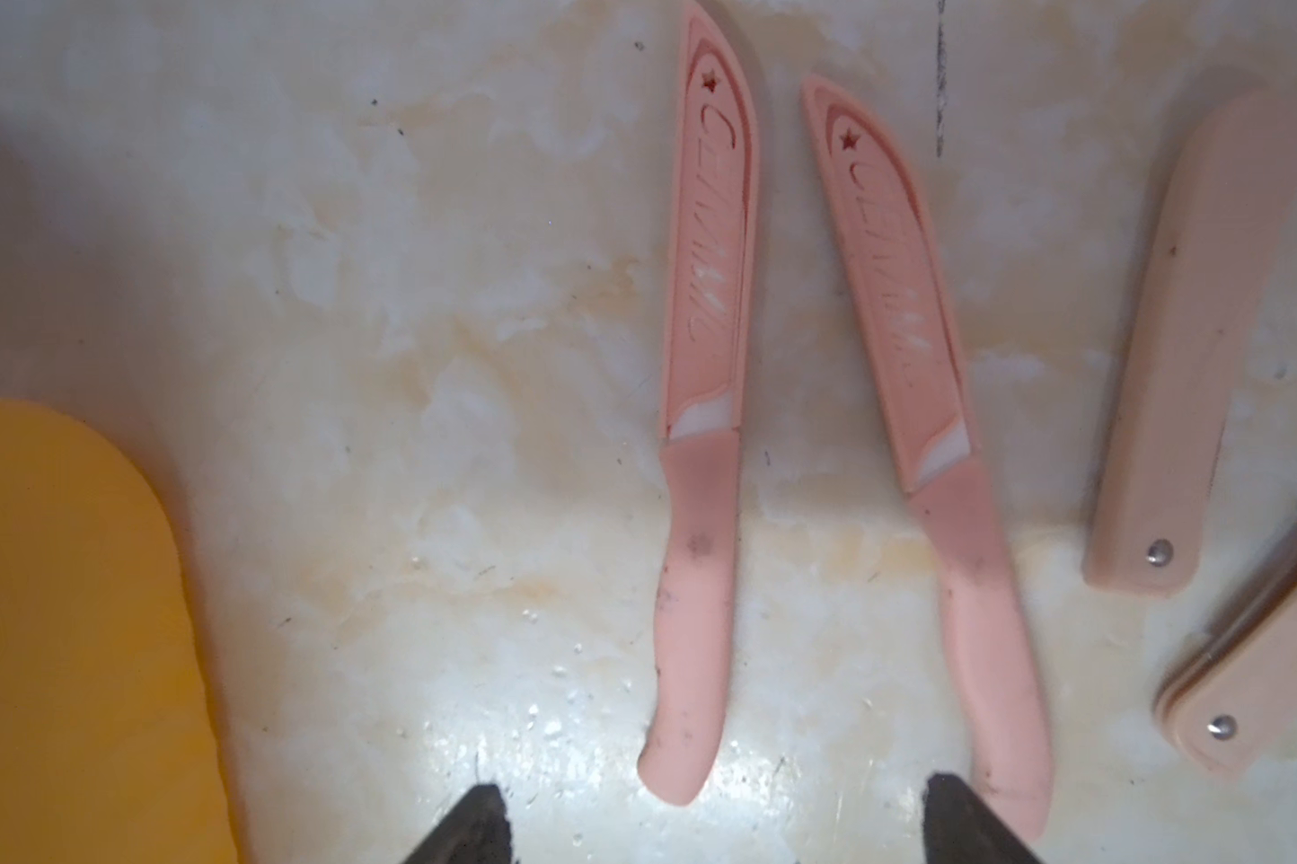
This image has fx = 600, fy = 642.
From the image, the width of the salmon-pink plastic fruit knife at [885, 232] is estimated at 2.1 centimetres.
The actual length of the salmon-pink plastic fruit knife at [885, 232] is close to 17.4 centimetres.
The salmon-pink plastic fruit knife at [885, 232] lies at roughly 13.8 centimetres from the camera.
